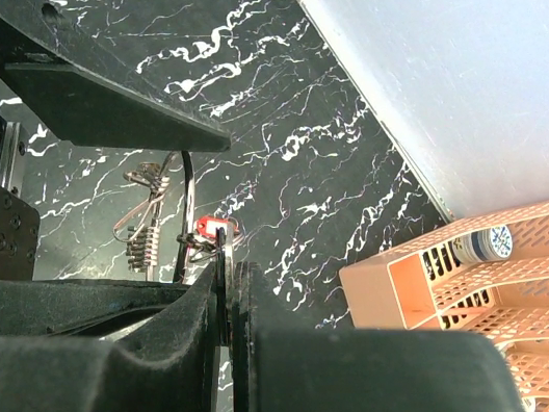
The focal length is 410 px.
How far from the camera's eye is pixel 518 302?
0.680 metres

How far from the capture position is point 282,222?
52.6 centimetres

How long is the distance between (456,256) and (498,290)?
10.2 cm

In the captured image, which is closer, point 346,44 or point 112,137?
point 112,137

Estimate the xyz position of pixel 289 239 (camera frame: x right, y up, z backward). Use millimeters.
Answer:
(19, -44, -526)

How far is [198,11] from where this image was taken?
52.5 centimetres

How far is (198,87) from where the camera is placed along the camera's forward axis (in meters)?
0.501

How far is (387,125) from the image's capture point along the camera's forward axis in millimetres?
677

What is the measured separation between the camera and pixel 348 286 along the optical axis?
547 millimetres

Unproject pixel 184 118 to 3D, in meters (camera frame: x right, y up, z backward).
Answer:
(-0.035, 0.034, -0.158)

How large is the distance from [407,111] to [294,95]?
200 millimetres

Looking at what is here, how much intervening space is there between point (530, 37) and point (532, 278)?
303 millimetres

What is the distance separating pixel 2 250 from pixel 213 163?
360 mm

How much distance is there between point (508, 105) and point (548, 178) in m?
0.126

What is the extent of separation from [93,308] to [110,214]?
321mm

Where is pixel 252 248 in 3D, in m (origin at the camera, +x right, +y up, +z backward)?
(-0.028, -0.051, -0.494)

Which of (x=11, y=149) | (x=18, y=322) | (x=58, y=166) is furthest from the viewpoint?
(x=58, y=166)

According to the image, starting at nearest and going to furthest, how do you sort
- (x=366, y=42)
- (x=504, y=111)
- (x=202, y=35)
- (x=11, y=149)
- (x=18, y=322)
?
(x=18, y=322), (x=11, y=149), (x=202, y=35), (x=504, y=111), (x=366, y=42)

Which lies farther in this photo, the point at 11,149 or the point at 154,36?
the point at 154,36

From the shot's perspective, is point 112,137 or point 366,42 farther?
point 366,42

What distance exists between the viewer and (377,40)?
623 mm

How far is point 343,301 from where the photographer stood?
55.2 centimetres

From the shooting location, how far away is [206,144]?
0.578 feet
